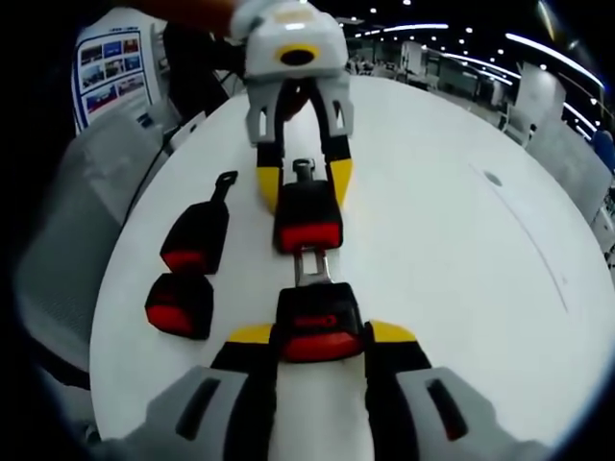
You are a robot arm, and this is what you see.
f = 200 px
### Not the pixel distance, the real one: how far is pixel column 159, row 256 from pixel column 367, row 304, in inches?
8.0 in.

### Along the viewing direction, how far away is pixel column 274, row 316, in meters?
0.131 m.

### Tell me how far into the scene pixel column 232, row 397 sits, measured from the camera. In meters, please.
0.044 m.

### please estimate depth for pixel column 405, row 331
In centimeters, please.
8.6 cm.

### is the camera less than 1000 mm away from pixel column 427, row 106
Yes.

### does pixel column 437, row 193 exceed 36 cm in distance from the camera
No.

